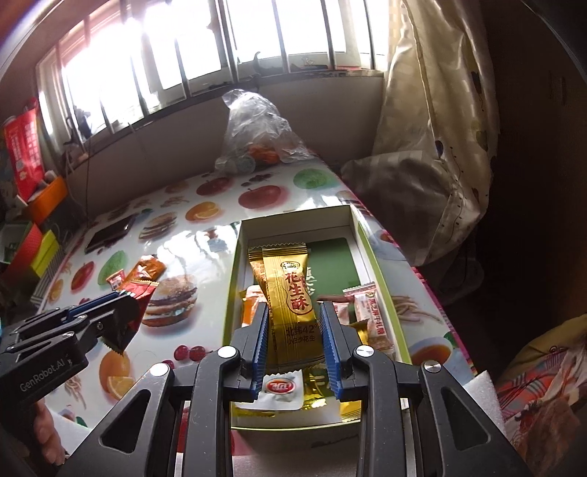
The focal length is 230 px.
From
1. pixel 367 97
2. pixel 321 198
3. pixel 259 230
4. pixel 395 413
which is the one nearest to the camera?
pixel 395 413

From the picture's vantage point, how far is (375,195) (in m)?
0.574

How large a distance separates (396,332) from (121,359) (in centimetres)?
31.0

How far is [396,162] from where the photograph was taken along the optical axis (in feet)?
1.676

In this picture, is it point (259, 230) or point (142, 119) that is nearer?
point (259, 230)

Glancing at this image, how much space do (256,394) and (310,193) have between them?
1.174 ft

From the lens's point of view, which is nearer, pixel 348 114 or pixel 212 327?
pixel 212 327

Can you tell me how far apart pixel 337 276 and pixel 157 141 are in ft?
2.021

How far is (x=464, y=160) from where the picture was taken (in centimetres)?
38.8

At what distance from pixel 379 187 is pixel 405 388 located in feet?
1.882

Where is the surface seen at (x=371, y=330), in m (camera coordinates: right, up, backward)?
(0.067, -0.069, -0.175)

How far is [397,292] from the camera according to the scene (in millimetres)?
218

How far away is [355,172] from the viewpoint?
0.620 metres

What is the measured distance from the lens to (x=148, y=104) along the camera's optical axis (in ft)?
1.487

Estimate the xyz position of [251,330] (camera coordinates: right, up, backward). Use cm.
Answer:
(-1.8, -3.5, -9.4)

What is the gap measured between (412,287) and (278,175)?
357mm

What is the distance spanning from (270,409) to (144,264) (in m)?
0.290

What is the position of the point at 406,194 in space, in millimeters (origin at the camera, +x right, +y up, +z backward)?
(292, 141, -514)

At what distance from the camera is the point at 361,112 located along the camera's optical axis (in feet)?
1.889

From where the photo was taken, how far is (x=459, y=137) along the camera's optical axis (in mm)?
375

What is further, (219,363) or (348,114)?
(348,114)

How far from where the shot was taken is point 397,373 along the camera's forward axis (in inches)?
2.66

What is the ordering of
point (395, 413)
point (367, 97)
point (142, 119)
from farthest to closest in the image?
point (367, 97) > point (142, 119) > point (395, 413)
